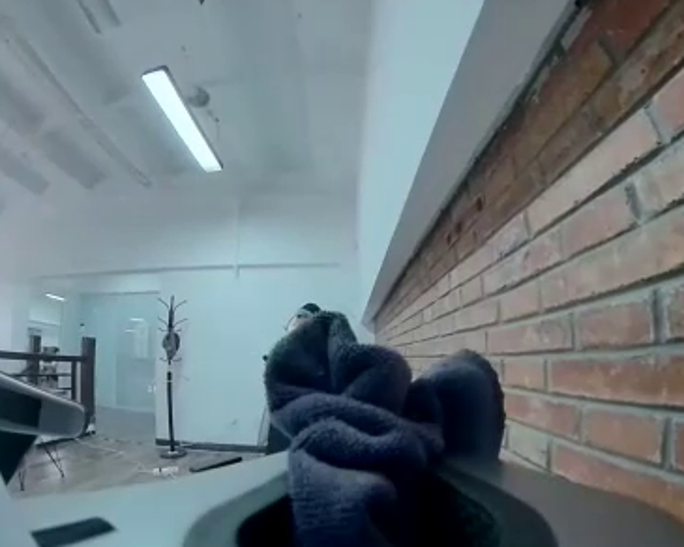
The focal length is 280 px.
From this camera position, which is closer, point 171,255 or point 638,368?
point 638,368

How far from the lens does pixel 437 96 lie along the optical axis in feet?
1.324

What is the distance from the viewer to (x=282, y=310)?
325.1 centimetres

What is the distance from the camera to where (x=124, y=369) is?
10.661 feet

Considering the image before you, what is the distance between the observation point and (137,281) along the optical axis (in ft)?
11.451

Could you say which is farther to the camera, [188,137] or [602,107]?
[188,137]

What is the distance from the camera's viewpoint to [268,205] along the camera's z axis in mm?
3621

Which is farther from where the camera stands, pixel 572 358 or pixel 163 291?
pixel 163 291

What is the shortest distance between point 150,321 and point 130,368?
0.708 metres

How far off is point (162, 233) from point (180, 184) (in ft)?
2.410

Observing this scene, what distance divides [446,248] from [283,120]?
8.040ft

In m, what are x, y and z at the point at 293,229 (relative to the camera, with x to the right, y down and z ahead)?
(-0.607, -0.549, 3.523)

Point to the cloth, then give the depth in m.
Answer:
(366, 454), 0.069 m

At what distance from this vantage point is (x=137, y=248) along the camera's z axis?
350.1 centimetres

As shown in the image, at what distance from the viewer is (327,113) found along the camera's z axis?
2.452m

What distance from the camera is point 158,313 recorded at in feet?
10.713

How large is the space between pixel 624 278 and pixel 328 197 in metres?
3.605

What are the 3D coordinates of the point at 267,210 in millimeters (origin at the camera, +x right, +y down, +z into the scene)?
(-961, -806, 3597)
